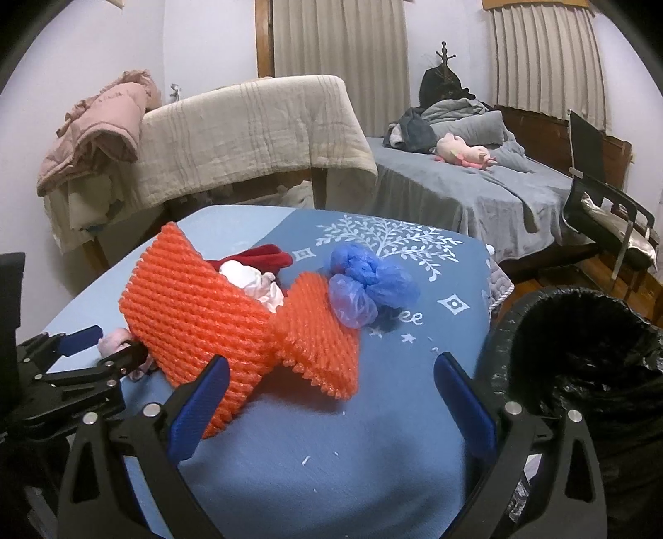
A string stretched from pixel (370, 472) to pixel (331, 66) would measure 2879 millimeters.
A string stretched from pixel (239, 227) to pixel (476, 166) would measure 1068 millimeters.
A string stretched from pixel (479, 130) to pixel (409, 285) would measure 1581 millimeters.
